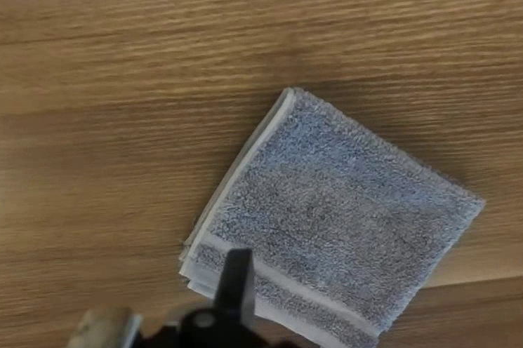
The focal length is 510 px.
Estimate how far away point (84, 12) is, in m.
0.337
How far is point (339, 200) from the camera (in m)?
0.371
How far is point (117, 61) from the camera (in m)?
0.348
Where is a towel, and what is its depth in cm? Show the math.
Position in the image: (350, 219)
Endpoints: (225, 174), (415, 292)
Size in the image = √((415 − 225)² + (292 − 174)²) = 224 px
Real size ≈ 17.3 cm
Distance = focal length × real size / size in the image = 510 × 17.3 / 224 = 39.4 cm
